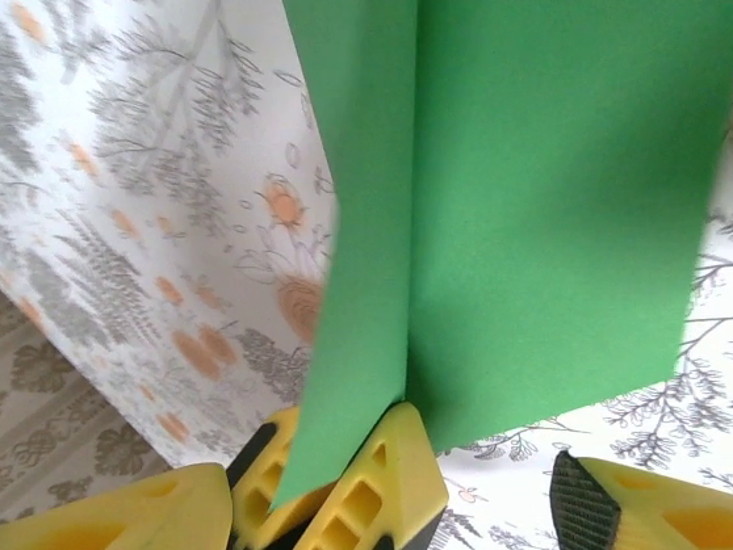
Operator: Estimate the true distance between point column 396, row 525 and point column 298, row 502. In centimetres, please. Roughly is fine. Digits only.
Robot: 3
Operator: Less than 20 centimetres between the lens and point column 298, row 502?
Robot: yes
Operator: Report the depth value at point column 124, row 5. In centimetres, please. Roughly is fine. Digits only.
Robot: 17
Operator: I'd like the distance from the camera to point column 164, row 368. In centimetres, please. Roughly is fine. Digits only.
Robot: 38
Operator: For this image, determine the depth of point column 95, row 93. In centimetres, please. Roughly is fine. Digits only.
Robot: 21
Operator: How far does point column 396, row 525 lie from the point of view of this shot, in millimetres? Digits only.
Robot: 144
